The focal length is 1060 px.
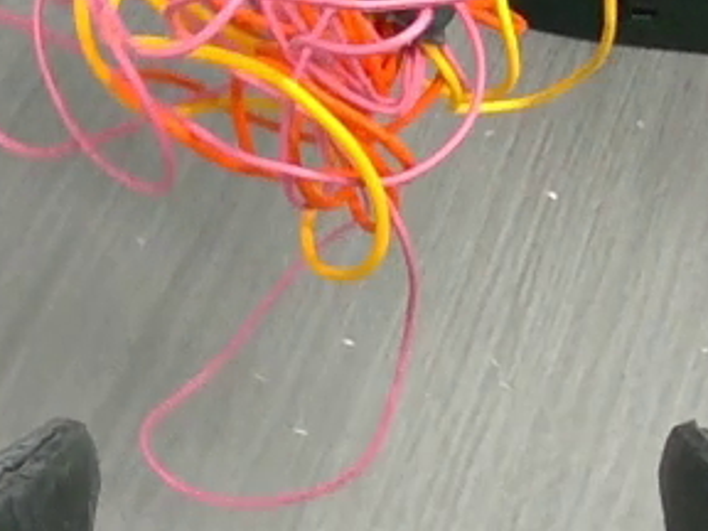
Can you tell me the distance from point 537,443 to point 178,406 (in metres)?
0.118

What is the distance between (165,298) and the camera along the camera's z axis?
35.8cm

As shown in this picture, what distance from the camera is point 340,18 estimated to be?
0.506 feet

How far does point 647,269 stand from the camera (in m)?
0.378

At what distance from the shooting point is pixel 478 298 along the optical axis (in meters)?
0.368

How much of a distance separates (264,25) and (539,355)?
0.234 metres

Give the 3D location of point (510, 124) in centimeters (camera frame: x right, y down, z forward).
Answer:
(5.9, -5.3, 40.0)

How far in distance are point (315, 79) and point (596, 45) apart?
0.292m

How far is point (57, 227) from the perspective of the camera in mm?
366

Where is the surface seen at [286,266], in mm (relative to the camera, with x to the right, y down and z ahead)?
(-22, 1, 367)

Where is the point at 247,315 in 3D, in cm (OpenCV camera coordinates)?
(-3.5, 1.7, 35.8)

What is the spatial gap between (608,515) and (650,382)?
0.050 m

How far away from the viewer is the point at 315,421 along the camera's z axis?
1.130ft

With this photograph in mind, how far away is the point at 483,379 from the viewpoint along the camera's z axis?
0.355 m

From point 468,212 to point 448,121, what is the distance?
3.8 centimetres

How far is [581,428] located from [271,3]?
0.241 m

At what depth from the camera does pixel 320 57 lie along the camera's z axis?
0.153 m

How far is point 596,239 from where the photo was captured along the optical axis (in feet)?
1.254
